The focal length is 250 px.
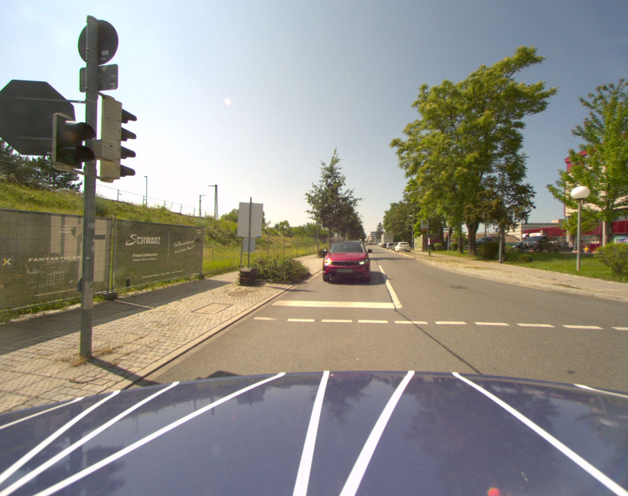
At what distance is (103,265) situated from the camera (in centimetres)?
618

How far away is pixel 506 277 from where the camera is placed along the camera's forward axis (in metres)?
9.74

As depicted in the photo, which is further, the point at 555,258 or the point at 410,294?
the point at 555,258

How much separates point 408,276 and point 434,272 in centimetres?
204

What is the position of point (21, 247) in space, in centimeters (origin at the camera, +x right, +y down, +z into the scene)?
(-519, -1, 476)

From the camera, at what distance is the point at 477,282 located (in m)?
9.19

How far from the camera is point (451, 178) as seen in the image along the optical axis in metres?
16.3

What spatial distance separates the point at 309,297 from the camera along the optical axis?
24.8 feet

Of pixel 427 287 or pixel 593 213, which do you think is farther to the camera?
pixel 593 213

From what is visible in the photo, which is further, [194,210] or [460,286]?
[194,210]

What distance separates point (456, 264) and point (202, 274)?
570 inches

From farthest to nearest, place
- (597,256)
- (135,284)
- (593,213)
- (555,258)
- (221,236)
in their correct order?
1. (221,236)
2. (555,258)
3. (593,213)
4. (597,256)
5. (135,284)

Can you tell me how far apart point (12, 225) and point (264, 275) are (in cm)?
604

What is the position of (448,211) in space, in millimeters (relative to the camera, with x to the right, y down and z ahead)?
(11808, -3171, 21221)

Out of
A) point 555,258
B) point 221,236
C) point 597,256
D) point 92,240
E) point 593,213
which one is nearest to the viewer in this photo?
point 92,240

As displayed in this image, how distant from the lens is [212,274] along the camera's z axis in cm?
1073

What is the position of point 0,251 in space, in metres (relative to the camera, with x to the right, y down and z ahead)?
(-5.27, 0.06, 4.53)

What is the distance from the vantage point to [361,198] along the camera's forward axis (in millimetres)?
22822

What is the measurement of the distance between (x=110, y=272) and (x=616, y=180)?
18716mm

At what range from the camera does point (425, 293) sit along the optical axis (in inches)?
298

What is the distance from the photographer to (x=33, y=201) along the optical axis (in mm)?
19436

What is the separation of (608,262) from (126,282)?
15160 millimetres

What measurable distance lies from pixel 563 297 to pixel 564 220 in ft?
114
